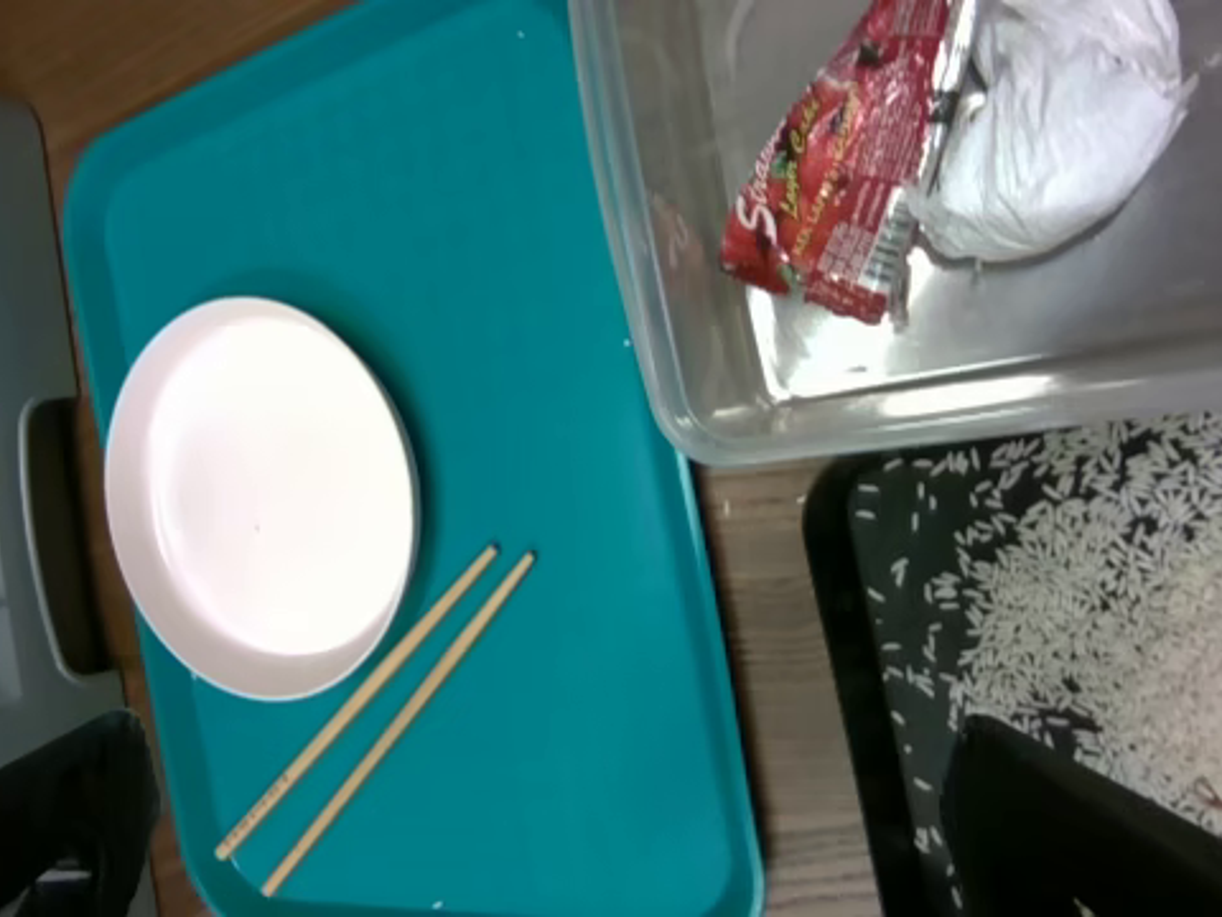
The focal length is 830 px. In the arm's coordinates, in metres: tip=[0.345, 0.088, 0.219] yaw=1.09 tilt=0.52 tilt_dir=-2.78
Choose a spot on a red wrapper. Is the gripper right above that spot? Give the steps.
Red wrapper: pixel (836, 154)
Going straight down, the gripper lands at: (789, 500)
Offset right in the picture: about 0.014 m
Offset up in the picture: about 0.116 m
Picture right, in the arm's axes = (cos(yaw), sin(yaw)) = (cos(1.09), sin(1.09)) = (0.462, 0.887)
Picture up, in the arm's axes = (-sin(yaw), cos(yaw)) = (-0.887, 0.462)
Move = offset right * picture right + offset up * picture up = 0.014 * (0.462, 0.887) + 0.116 * (-0.887, 0.462) = (-0.096, 0.066) m
New position = tip + move = (0.345, 0.088) + (-0.096, 0.066) = (0.249, 0.154) m
Distance to move = sqrt((-0.096)^2 + 0.066^2) = 0.116 m
Lined up (within 0.02 m)? 0.116 >= 0.02, so no
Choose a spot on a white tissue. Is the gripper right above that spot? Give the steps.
White tissue: pixel (1047, 115)
Going straight down, the gripper lands at: (789, 500)
Offset right in the picture: about 0.070 m
Offset up in the picture: about 0.117 m
Picture right, in the arm's axes = (cos(yaw), sin(yaw)) = (cos(1.09), sin(1.09)) = (0.462, 0.887)
Picture up, in the arm's axes = (-sin(yaw), cos(yaw)) = (-0.887, 0.462)
Move = offset right * picture right + offset up * picture up = 0.070 * (0.462, 0.887) + 0.117 * (-0.887, 0.462) = (-0.071, 0.116) m
New position = tip + move = (0.345, 0.088) + (-0.071, 0.116) = (0.274, 0.204) m
Distance to move = sqrt((-0.071)^2 + 0.116^2) = 0.136 m
Lined up (within 0.02 m)? 0.136 >= 0.02, so no
